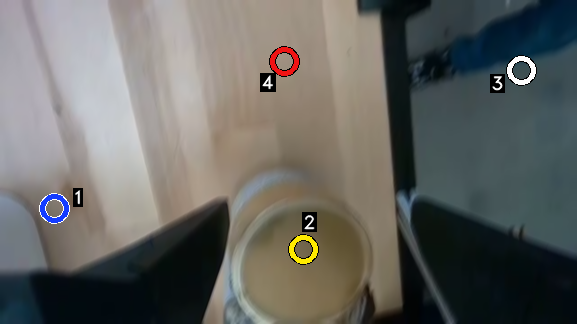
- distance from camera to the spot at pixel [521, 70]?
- About 115.6 cm.
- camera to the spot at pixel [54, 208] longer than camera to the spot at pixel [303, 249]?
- Yes.
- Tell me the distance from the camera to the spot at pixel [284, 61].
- About 20.7 cm.
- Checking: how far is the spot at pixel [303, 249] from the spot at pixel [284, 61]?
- About 14.3 cm.
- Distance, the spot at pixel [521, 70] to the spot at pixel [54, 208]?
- About 150.5 cm.
